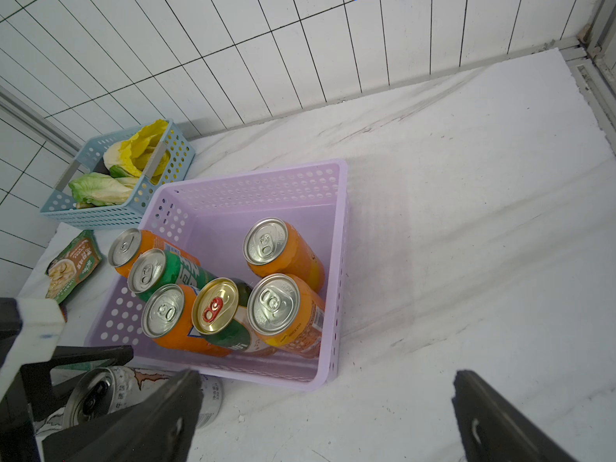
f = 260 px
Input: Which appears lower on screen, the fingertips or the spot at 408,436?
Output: The spot at 408,436 is lower in the image.
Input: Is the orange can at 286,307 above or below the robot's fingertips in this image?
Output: In the image, the orange can at 286,307 is above the robot's fingertips.
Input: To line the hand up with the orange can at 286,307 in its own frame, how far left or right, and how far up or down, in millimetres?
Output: It's 38 mm to the left and 75 mm down.
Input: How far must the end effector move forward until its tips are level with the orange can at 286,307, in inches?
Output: Still 4.9 in.
